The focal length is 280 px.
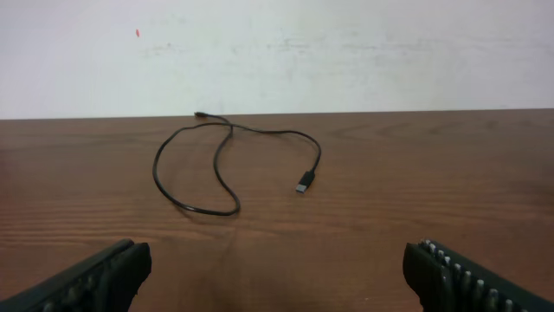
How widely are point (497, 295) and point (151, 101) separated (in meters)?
0.624

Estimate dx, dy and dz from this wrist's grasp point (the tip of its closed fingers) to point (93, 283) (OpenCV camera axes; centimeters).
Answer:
(-4.3, -0.3, -2.9)

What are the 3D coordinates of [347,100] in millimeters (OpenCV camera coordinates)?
(150, -124, 617)

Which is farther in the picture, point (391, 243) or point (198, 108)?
point (198, 108)

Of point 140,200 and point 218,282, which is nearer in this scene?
point 218,282

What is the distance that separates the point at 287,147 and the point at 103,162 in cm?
30.0

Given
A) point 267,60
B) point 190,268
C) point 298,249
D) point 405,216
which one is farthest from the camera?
point 267,60

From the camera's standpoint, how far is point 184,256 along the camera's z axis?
29.5cm

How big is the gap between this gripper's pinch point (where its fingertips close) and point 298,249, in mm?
221

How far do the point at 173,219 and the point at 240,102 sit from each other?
12.77 inches

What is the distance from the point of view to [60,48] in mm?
517

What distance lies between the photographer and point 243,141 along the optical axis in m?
0.508

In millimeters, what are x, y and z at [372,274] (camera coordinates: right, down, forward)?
(94, 118, 280)

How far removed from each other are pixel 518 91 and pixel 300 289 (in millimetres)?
711

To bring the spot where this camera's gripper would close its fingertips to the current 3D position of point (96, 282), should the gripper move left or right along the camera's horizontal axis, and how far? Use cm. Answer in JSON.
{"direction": "left", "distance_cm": 4.3}

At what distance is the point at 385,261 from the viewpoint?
294 mm

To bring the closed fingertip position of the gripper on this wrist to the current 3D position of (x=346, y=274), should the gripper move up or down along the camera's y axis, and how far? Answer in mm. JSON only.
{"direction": "down", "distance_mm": 84}

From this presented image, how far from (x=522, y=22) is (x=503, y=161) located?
1.056ft

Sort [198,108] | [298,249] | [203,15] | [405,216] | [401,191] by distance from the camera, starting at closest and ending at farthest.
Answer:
1. [298,249]
2. [405,216]
3. [401,191]
4. [203,15]
5. [198,108]

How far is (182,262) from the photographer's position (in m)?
0.289

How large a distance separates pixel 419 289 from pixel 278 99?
0.544m

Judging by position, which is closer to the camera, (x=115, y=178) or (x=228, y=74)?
(x=115, y=178)

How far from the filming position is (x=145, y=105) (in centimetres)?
58.4

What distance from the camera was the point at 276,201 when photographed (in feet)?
1.220

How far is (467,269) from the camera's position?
0.234 ft

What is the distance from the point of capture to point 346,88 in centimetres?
60.4

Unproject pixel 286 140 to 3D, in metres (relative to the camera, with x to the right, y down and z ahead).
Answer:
(0.014, -0.029, 0.514)
